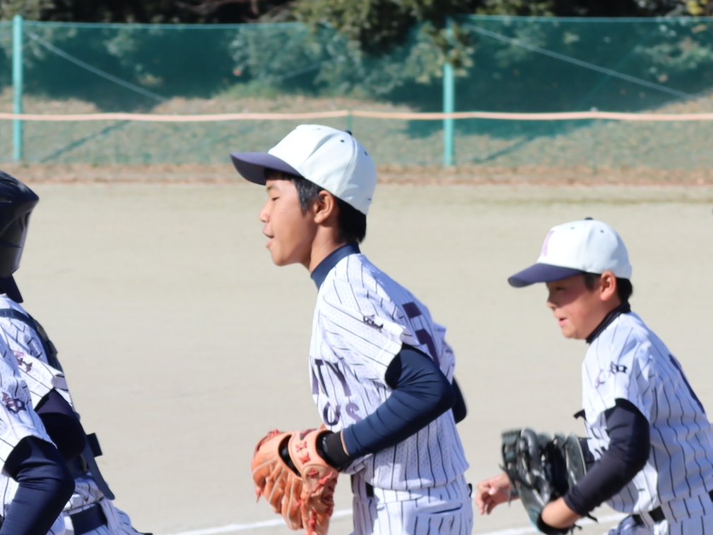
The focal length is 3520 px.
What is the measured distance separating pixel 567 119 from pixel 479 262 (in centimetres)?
1244

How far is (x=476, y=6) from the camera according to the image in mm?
53730

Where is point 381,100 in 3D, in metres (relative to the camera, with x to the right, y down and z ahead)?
(0.39, -2.54, 53.33)

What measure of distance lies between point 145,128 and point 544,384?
27.1m

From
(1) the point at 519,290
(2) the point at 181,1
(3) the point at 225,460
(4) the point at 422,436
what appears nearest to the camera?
(4) the point at 422,436

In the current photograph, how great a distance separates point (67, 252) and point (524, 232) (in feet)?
17.9

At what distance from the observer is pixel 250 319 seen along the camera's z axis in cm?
3219

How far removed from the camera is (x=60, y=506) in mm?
7799

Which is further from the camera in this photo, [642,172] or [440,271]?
[642,172]

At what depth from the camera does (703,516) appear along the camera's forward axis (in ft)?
33.7

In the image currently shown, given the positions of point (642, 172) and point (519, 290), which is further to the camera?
point (642, 172)

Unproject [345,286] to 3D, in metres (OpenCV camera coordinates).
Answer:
(-0.03, 0.05, 9.42)

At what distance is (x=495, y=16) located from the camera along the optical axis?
52.5 m

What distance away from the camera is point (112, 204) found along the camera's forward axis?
1819 inches

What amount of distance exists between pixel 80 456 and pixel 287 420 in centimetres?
1489

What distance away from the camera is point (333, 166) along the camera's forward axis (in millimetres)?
9599

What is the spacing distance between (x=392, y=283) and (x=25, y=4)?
1955 inches

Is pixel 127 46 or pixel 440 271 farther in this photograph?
pixel 127 46

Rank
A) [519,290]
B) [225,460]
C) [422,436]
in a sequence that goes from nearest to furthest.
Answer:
[422,436] < [225,460] < [519,290]

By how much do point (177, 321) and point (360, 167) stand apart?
73.1 ft

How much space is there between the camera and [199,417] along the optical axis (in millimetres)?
24048

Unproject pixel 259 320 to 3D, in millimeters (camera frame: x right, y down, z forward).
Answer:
(-882, 483, 32125)

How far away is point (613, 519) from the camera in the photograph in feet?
60.3
